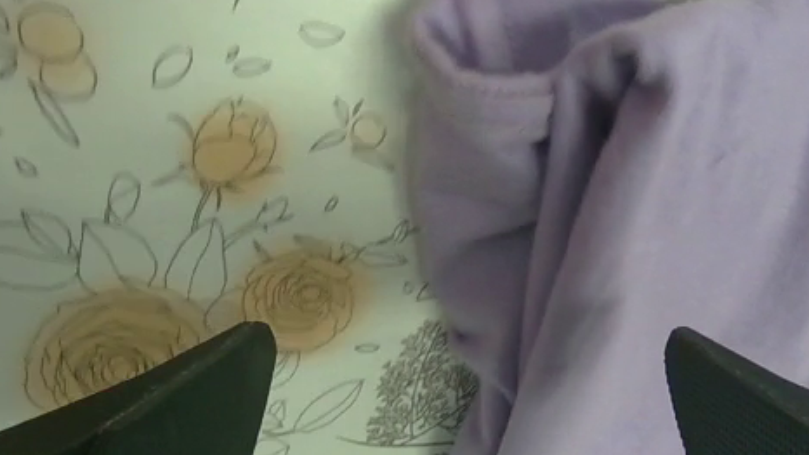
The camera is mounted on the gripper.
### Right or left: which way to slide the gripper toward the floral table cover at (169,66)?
Hmm, left.

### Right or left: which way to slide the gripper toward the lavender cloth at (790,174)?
Hmm, right.

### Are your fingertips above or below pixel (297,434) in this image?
The fingertips appear above pixel (297,434) in the image.

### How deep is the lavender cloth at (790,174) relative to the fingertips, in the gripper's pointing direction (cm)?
Still 6.1 cm.

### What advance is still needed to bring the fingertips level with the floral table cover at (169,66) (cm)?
Still 3.4 cm.

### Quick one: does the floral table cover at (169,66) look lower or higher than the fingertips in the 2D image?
In the 2D image, the floral table cover at (169,66) appears higher than the fingertips.

